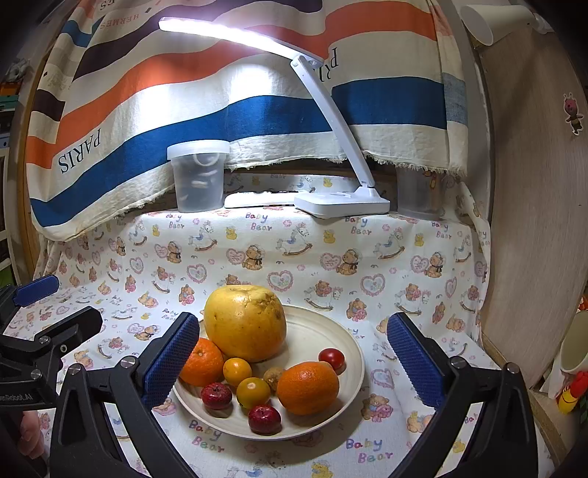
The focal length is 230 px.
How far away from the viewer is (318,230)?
0.293 metres

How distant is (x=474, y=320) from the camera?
266 millimetres

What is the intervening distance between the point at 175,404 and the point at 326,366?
0.485 feet

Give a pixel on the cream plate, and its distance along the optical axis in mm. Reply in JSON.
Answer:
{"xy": [345, 353], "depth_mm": 225}

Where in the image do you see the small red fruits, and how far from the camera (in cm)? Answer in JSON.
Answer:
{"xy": [265, 419], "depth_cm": 13.3}

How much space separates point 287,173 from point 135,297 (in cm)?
36.3

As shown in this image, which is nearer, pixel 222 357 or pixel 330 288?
pixel 222 357

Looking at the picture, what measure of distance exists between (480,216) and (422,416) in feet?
0.954

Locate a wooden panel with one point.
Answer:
[532,220]

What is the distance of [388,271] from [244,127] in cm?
30.2

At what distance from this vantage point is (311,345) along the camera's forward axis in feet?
0.815

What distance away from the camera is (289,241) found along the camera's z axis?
0.300 metres

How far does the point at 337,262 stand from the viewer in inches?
11.98

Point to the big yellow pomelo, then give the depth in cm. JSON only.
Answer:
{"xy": [245, 323], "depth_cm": 19.5}

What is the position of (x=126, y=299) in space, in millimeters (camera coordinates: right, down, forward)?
(-304, 92, 317)

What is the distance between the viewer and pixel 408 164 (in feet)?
0.783

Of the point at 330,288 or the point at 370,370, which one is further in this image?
the point at 330,288

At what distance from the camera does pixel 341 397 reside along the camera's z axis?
167 millimetres

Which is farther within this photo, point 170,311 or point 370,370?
point 170,311

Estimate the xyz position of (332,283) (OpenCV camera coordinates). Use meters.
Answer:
(0.053, 0.050, 0.312)

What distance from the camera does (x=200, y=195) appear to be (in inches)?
12.31
